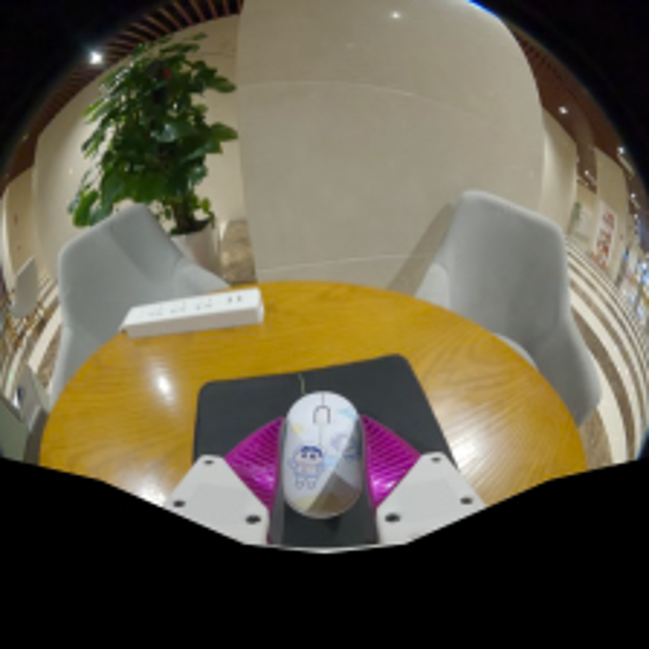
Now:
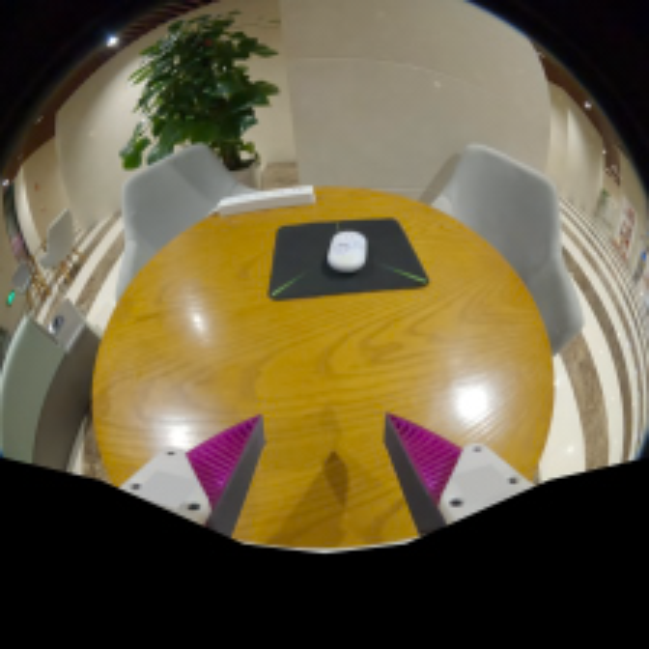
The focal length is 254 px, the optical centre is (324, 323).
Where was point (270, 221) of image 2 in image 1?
[194, 364]
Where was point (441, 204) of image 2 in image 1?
[435, 278]
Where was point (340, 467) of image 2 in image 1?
out of view
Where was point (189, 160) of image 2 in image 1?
[126, 226]
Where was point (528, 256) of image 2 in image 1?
[535, 323]
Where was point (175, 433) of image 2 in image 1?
out of view
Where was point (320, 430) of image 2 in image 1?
out of view
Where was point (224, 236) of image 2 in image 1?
[129, 386]
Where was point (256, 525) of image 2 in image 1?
out of view
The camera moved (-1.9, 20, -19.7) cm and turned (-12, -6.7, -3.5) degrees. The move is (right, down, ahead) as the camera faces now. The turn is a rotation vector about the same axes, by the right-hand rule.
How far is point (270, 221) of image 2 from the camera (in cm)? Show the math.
Match in image 1: (194, 364)
Lens distortion: too large to triangulate
Estimated depth ≈ 51.1 cm
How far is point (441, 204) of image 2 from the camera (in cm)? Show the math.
Match in image 1: (435, 278)
Lens distortion: too large to triangulate
Estimated depth ≈ 81.8 cm
